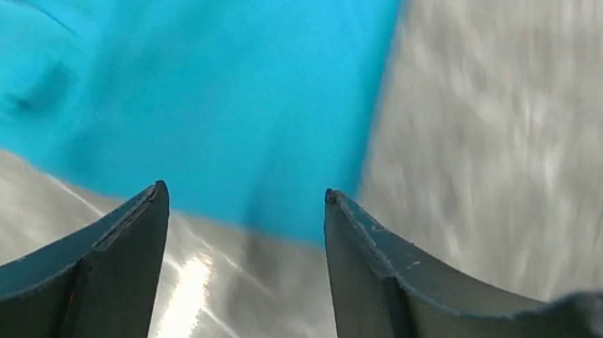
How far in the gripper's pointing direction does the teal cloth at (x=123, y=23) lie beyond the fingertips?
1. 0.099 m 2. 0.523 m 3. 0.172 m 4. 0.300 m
3
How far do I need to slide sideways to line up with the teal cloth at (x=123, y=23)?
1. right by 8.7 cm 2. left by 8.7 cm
2
